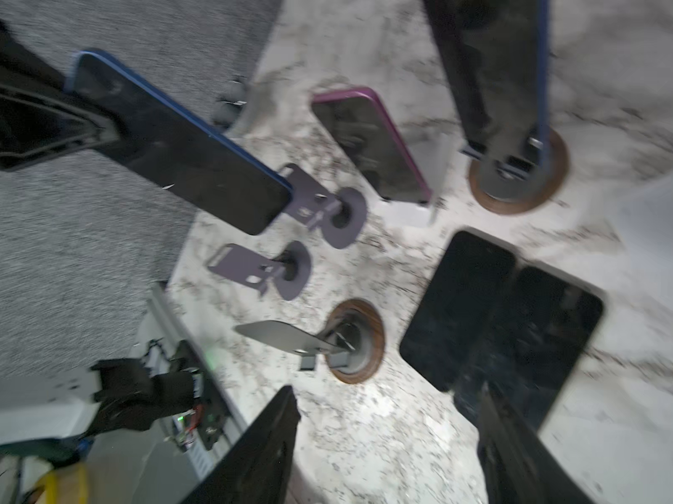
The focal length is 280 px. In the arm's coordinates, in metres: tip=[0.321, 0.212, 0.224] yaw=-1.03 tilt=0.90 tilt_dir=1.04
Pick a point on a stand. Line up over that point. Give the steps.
Stand: pixel (329, 209)
Where the gripper would land: (486, 357)
Gap right in the image ≈ -0.163 m
Gap up in the image ≈ 0.161 m
Image right, in the arm's axes = (cos(yaw), sin(yaw)) = (cos(-1.03), sin(-1.03)) = (0.515, -0.857)
Image up, in the arm's axes = (-sin(yaw), cos(yaw)) = (0.857, 0.515)
Move = gap right × image right + gap up × image up = -0.163 × (0.515, -0.857) + 0.161 × (0.857, 0.515) = (0.054, 0.223) m
New position = tip + move = (0.321, 0.212) + (0.054, 0.223) = (0.375, 0.435) m
Distance to move = √(0.054² + 0.223²) = 0.229 m
Lined up already (within 0.02 m)? 0.229 ≥ 0.02, so no
